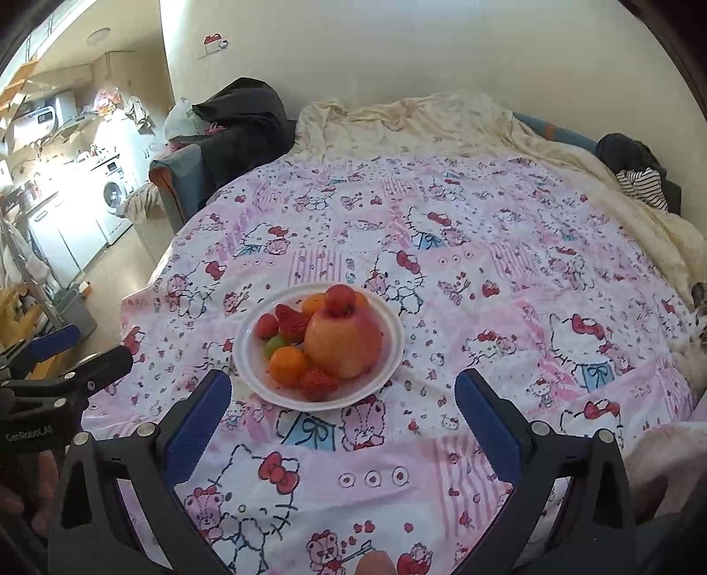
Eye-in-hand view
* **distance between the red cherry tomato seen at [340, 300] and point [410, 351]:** 0.106 metres.
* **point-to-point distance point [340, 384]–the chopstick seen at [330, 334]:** Chopstick not found.
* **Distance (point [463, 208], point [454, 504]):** 0.540 metres.
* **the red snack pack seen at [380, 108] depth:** Red snack pack not visible.
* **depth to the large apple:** 0.255 metres.
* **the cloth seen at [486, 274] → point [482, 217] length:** 0.206 metres.
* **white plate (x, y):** [393, 349]
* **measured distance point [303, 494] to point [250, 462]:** 0.061 metres.
